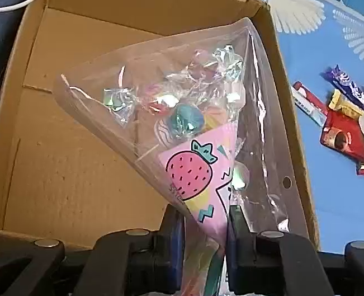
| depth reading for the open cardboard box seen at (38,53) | 17.9in. |
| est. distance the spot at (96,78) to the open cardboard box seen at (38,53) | 13.5in. |
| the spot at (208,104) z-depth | 5.9in. |
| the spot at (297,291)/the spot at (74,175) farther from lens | The spot at (74,175). |
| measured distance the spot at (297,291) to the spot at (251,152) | 3.2in. |
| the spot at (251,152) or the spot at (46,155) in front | The spot at (251,152). |
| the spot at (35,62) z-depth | 17.5in. |
